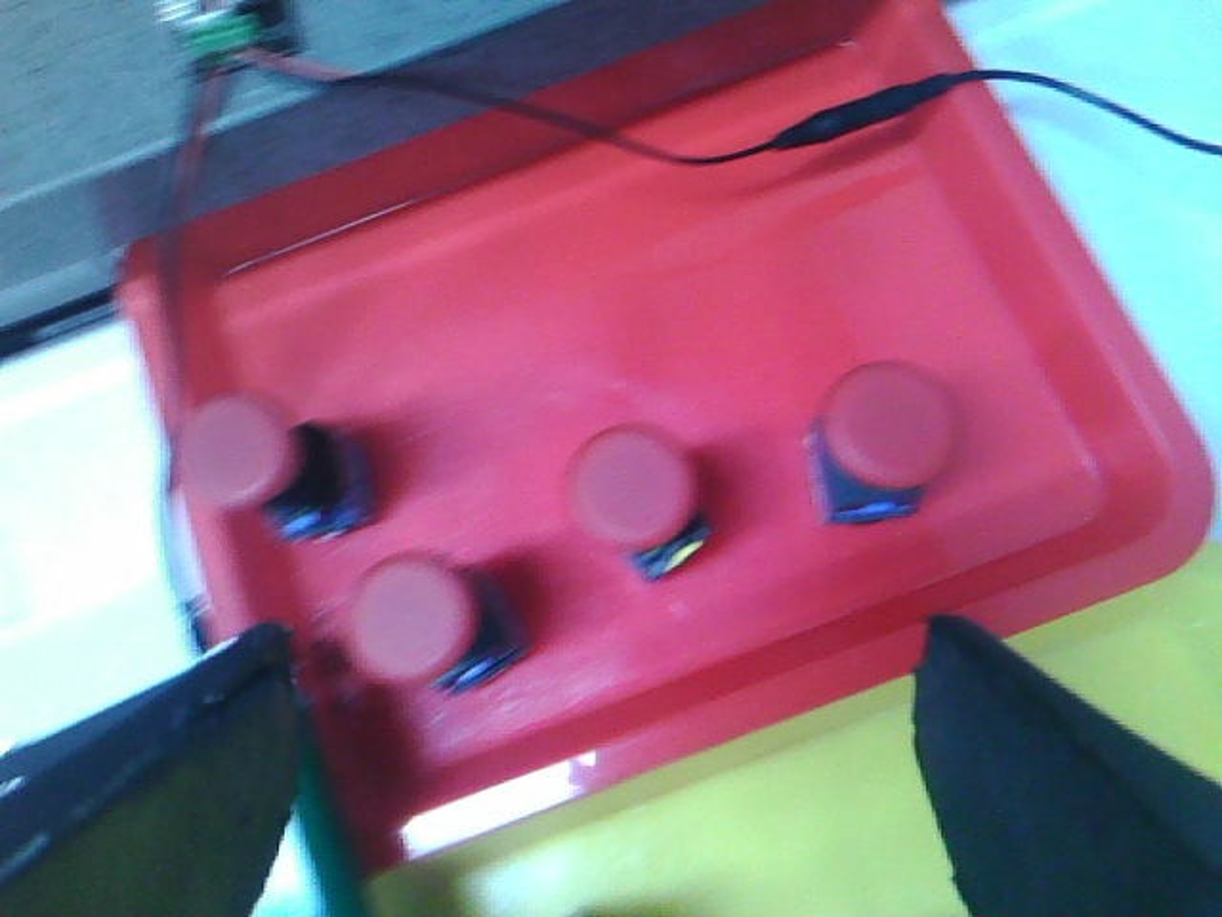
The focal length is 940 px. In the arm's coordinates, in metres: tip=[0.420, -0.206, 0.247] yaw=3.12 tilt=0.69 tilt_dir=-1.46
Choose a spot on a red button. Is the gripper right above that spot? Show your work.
Red button: pixel (888, 415)
Where the gripper would land: (697, 729)
Gap right in the image ≈ 0.061 m
Gap up in the image ≈ 0.083 m
Image right, in the arm's axes = (cos(yaw), sin(yaw)) = (cos(3.12), sin(3.12)) = (-1.000, 0.022)
Image up, in the arm's axes = (-sin(yaw), cos(yaw)) = (-0.022, -1.000)
Move = gap right × image right + gap up × image up = 0.061 × (-1.000, 0.022) + 0.083 × (-0.022, -1.000) = (-0.063, -0.082) m
Target = tip + move = (0.420, -0.206) + (-0.063, -0.082) = (0.357, -0.288) m
Distance to move = √((-0.063)² + (-0.082)²) = 0.103 m
Lined up (within 0.02 m)? 0.103 ≥ 0.02, so no
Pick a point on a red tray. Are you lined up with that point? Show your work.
Red tray: pixel (587, 291)
Where the gripper would land: (697, 729)
Gap right in the image ≈ -0.036 m
Gap up in the image ≈ 0.166 m
Image right, in the arm's axes = (cos(yaw), sin(yaw)) = (cos(3.12), sin(3.12)) = (-1.000, 0.022)
Image up, in the arm's axes = (-sin(yaw), cos(yaw)) = (-0.022, -1.000)
Move = gap right × image right + gap up × image up = -0.036 × (-1.000, 0.022) + 0.166 × (-0.022, -1.000) = (0.032, -0.167) m
Target = tip + move = (0.420, -0.206) + (0.032, -0.167) = (0.452, -0.373) m
Distance to move = √(0.032² + (-0.167)²) = 0.170 m
Lined up (within 0.02 m)? 0.170 ≥ 0.02, so no
